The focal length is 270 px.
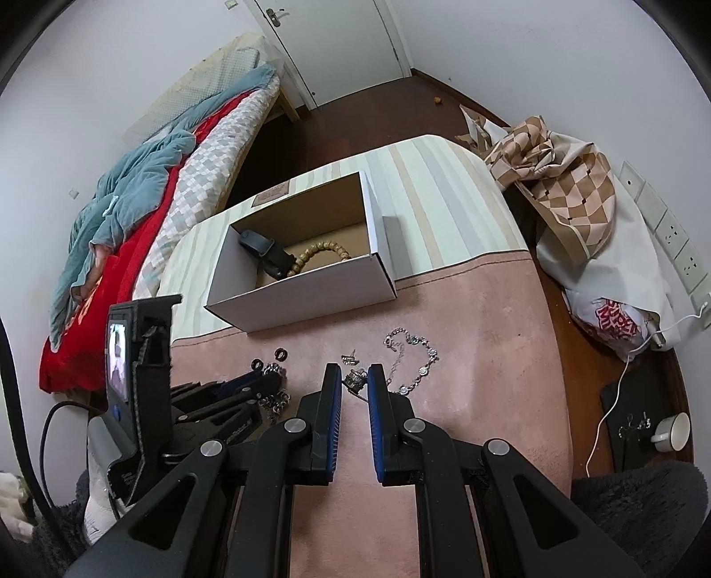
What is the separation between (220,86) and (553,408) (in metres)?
2.473

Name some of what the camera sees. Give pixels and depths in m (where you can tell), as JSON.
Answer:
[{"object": "cup", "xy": [673, 429]}, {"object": "stone-set silver bracelet", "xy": [413, 355]}, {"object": "checked bag", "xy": [560, 187], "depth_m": 0.506}, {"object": "white cable", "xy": [617, 397]}]

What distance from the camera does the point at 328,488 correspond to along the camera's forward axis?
0.193 meters

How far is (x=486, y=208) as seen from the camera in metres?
0.270

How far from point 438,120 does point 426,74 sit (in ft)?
2.541

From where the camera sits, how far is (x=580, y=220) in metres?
0.428

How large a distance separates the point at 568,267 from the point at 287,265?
2.059 feet

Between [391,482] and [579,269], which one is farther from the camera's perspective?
[579,269]

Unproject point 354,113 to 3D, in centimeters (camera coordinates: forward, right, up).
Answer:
(157.4, 0.4, 130.7)

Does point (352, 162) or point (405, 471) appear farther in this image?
point (352, 162)

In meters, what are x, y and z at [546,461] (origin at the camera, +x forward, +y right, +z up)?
(0.144, 0.147, -0.121)

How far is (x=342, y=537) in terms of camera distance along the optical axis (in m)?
0.166

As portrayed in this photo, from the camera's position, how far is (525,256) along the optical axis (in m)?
0.234

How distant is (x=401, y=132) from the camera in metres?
1.240

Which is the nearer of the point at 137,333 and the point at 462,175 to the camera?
the point at 137,333

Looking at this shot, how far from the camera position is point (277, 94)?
1.375 meters

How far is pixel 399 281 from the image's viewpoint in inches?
10.52

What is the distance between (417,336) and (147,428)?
212 mm
